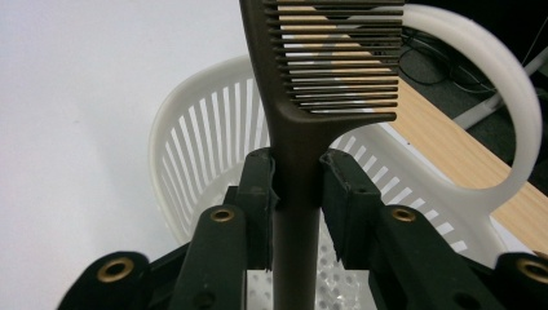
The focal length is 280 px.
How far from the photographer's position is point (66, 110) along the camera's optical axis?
0.216 metres

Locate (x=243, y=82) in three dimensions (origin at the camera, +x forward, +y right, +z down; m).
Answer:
(0.136, -0.014, -0.035)

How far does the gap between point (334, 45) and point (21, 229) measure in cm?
19.9

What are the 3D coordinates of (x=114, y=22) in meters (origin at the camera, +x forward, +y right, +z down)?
(0.285, -0.163, -0.135)

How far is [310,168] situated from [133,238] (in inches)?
5.36

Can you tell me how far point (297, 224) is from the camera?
0.087 metres

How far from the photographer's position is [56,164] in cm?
18.9

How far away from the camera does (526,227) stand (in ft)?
0.783

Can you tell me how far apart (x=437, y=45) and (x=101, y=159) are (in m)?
1.792

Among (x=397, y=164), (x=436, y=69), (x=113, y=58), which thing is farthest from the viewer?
(x=436, y=69)

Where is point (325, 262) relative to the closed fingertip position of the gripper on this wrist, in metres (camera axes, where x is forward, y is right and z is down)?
(0.057, 0.022, 0.059)

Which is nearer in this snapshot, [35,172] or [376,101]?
[376,101]

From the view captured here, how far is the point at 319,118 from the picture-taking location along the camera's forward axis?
80 millimetres

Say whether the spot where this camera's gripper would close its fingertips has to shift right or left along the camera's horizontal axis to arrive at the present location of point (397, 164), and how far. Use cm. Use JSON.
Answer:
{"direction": "right", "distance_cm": 4.8}

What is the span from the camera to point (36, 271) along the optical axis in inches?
5.98

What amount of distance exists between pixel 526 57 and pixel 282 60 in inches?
66.53

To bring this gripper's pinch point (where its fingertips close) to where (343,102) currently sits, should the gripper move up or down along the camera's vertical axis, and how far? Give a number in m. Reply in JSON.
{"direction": "up", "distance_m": 0.021}

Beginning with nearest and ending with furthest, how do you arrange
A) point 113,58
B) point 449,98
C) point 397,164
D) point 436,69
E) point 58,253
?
point 397,164 < point 58,253 < point 113,58 < point 449,98 < point 436,69

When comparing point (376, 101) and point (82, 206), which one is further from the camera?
point (82, 206)

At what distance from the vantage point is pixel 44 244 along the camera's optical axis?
160 millimetres

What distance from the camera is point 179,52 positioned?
27.4 cm

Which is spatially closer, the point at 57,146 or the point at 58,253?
the point at 58,253

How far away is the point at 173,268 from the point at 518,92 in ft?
0.287

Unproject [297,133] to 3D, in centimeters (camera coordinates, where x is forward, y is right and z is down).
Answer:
(8.1, 0.7, -0.6)

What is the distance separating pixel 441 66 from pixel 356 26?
1.747 m

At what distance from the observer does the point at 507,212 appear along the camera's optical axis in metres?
0.245

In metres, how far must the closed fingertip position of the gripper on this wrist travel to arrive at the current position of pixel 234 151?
0.074
